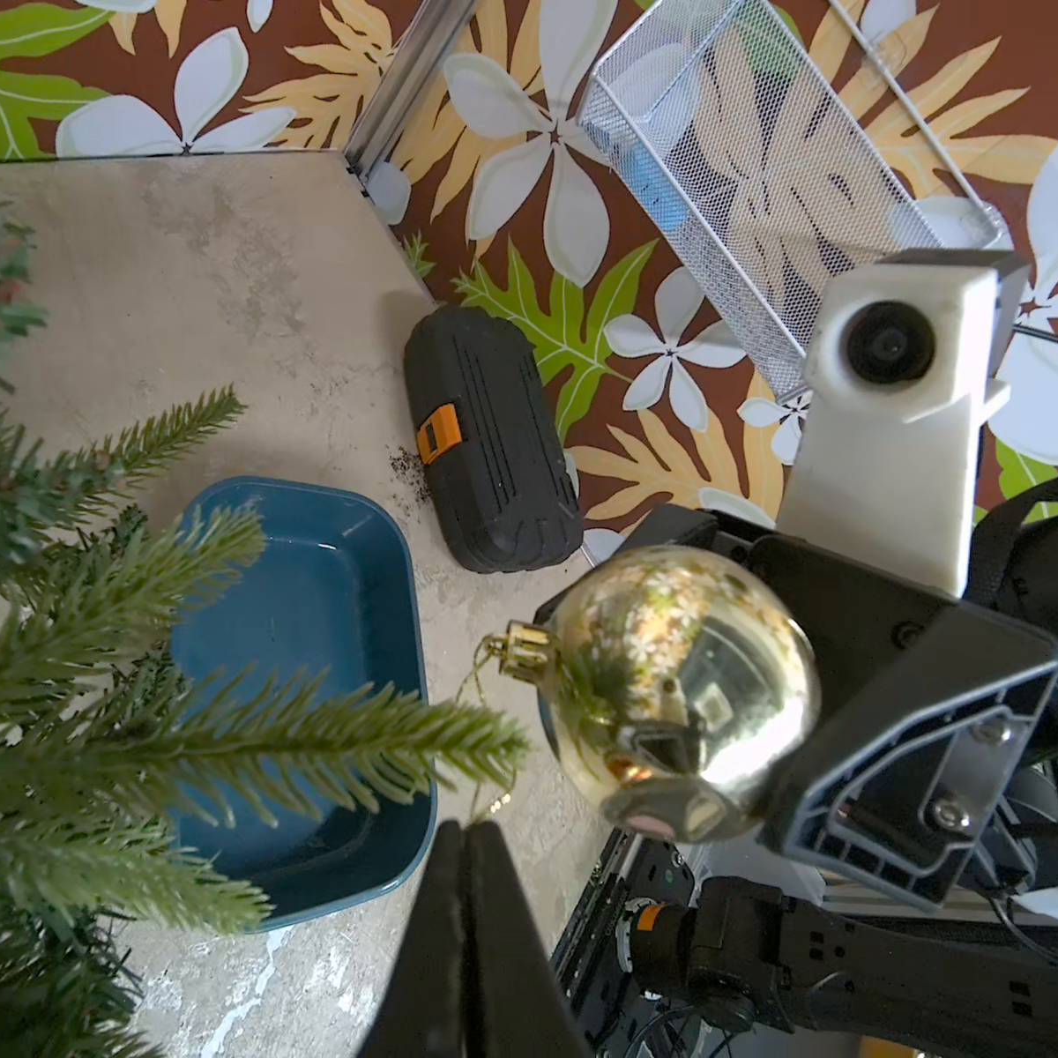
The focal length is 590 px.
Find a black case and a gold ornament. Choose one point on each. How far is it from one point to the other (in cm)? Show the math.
Black case: pixel (497, 475), depth ≈ 53.8 cm
Gold ornament: pixel (667, 666), depth ≈ 11.0 cm
Gap across the image ≈ 6.6 cm
Depth gap = 53.8 − 11.0 = 42.8 cm
Straight-line distance = √(gap across the image² + depth gap²) = √(6.6² + 42.8²) = 43.3 cm
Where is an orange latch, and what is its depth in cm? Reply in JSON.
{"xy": [438, 435], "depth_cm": 55.0}
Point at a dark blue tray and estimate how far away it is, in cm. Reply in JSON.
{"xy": [321, 607], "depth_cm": 45.7}
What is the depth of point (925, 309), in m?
0.139
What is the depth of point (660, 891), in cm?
55.0
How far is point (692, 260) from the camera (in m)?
0.443
